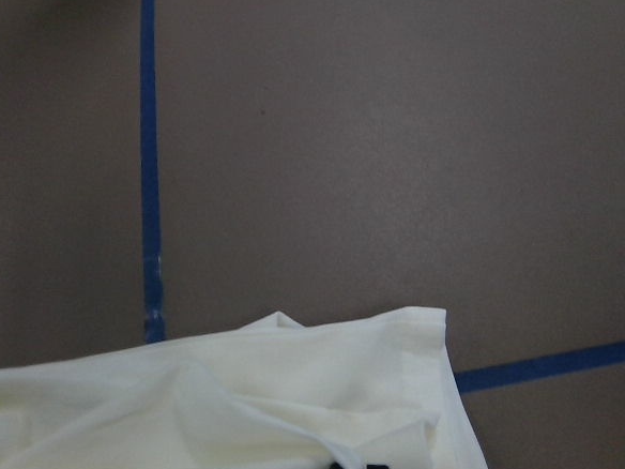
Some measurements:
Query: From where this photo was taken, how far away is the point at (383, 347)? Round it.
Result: approx. 24 cm
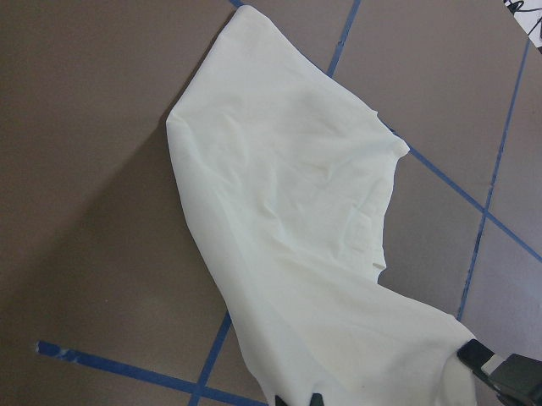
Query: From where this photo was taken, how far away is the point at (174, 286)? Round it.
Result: approx. 39 cm
